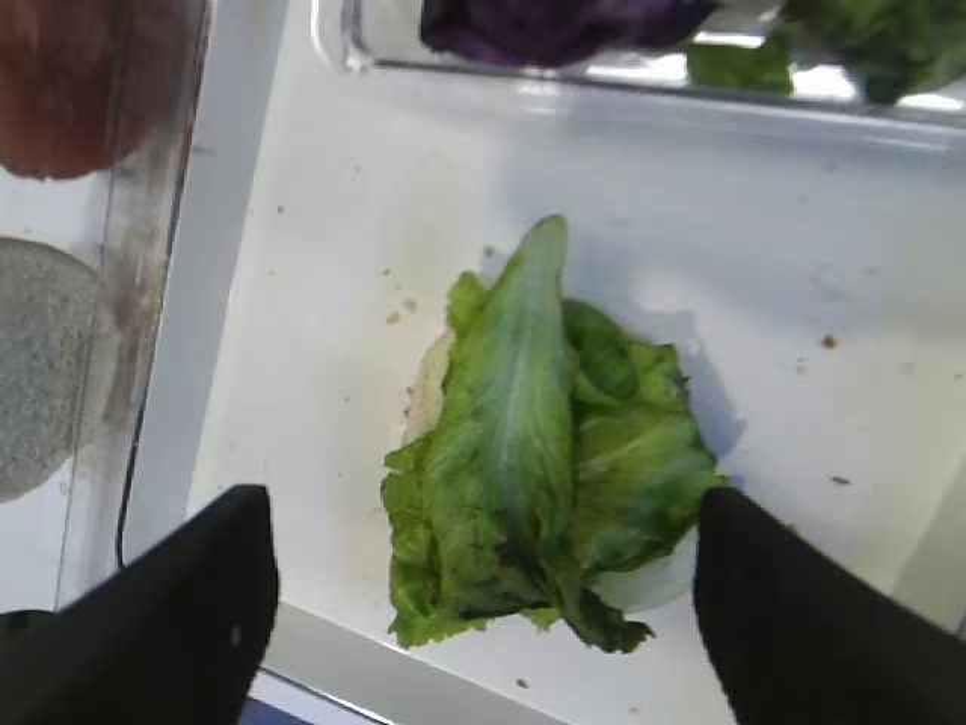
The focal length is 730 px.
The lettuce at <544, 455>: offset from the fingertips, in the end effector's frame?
1.6 cm to the right, 2.7 cm down, 7.3 cm forward
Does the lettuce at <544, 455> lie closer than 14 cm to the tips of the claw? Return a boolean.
true
